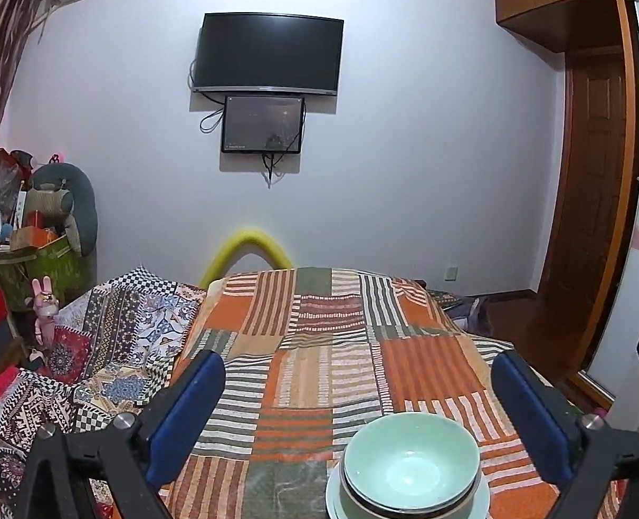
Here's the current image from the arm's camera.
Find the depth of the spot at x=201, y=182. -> Estimated at 1577 millimetres.
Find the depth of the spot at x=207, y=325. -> Estimated at 812 millimetres.
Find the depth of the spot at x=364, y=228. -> Estimated at 1817 millimetres.
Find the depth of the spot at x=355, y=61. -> Estimated at 1509 millimetres.
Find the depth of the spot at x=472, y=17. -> Estimated at 1485 millimetres.
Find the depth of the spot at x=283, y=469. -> Estimated at 372 millimetres.
